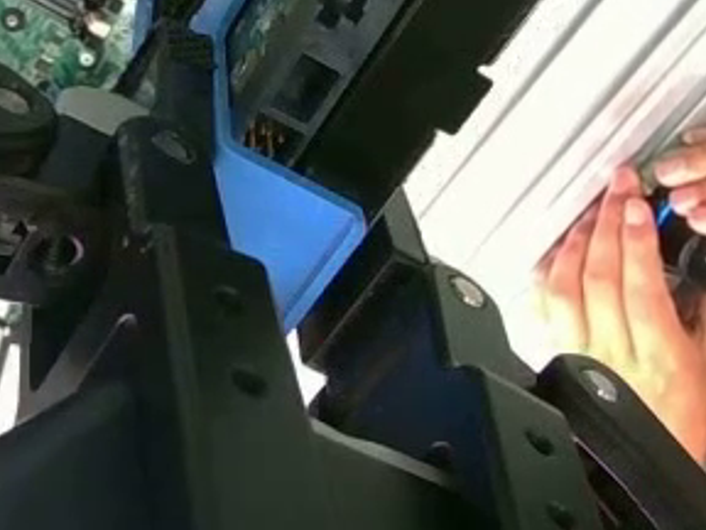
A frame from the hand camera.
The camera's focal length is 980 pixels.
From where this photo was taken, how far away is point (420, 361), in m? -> About 0.118 metres
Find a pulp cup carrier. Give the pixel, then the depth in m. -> The camera can't see the pulp cup carrier from here.
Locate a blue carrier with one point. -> (285, 224)
